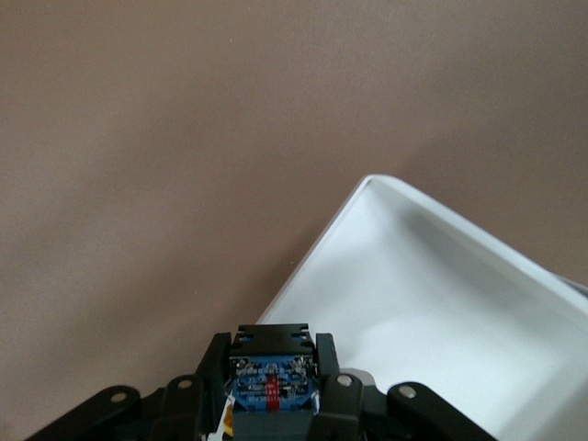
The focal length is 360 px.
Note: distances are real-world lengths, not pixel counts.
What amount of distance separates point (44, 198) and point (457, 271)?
0.34 m

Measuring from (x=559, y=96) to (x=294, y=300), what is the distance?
0.30 meters

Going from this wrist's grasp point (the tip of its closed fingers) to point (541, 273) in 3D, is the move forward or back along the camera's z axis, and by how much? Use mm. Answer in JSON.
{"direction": "forward", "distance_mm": 24}

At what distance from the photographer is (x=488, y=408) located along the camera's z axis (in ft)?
0.54

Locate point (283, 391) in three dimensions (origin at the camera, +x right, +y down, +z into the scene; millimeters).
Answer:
(-5, 66, 138)

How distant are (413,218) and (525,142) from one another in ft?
0.74

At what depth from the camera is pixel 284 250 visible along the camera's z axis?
33.2 centimetres

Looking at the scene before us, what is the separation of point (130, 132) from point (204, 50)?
0.316ft

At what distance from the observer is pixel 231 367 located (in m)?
0.14

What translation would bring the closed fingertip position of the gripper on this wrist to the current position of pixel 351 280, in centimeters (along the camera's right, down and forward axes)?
(3.8, -3.1, 1.1)

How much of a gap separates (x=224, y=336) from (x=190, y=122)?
21.6cm

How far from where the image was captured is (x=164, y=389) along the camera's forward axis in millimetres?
117

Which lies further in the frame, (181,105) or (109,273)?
(109,273)

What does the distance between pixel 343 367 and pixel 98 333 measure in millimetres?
273

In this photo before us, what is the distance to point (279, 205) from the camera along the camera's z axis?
0.33 meters

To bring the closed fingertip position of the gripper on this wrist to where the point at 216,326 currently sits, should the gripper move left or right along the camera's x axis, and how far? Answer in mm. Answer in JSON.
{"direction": "left", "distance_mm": 66}

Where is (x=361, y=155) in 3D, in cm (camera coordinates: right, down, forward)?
(5.8, -5.9, 31.8)

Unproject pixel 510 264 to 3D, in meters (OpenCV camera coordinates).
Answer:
(0.097, 0.019, 0.160)

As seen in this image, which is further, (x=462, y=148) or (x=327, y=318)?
(x=462, y=148)

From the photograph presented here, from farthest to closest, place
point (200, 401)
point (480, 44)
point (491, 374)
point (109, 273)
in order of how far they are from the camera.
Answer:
point (109, 273) > point (480, 44) > point (491, 374) > point (200, 401)

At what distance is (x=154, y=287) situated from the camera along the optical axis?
33.5 cm

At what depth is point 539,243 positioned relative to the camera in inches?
13.13

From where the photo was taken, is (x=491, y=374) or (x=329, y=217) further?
(x=329, y=217)

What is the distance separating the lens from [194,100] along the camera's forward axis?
0.31 metres

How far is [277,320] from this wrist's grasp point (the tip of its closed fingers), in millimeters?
48

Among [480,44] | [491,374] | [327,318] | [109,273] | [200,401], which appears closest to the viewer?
[200,401]

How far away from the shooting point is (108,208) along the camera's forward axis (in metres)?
0.32
